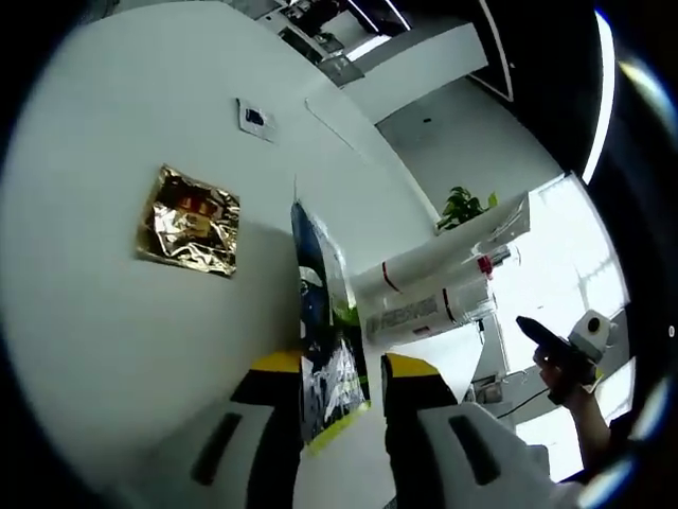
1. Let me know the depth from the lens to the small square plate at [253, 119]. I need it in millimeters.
199
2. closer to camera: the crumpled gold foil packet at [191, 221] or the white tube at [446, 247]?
crumpled gold foil packet
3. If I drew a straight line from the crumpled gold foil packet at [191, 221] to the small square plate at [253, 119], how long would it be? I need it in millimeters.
159
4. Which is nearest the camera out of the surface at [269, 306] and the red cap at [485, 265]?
surface at [269, 306]
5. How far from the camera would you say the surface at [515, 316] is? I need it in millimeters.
1769
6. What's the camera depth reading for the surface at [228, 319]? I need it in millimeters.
108
